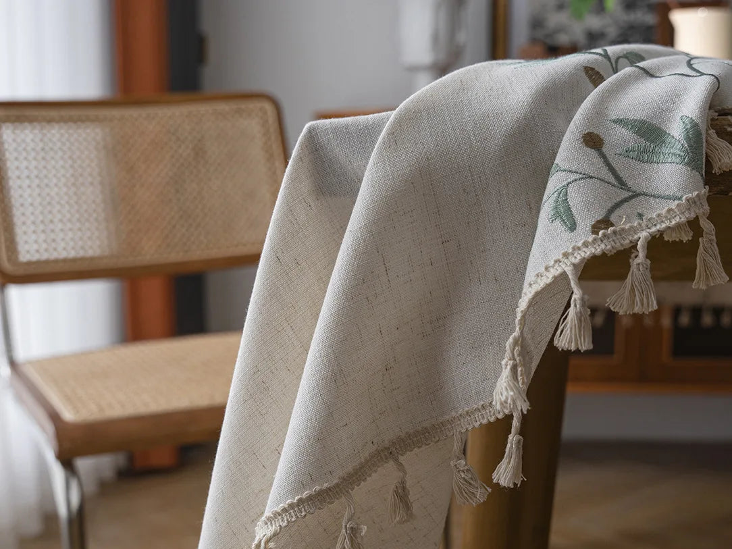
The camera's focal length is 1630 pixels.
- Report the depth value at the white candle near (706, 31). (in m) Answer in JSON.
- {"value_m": 1.89}
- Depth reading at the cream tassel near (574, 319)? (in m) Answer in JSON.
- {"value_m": 1.25}
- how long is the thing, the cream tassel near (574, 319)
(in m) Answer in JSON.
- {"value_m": 0.06}
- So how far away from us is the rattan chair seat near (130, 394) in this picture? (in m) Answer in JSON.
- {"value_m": 2.08}
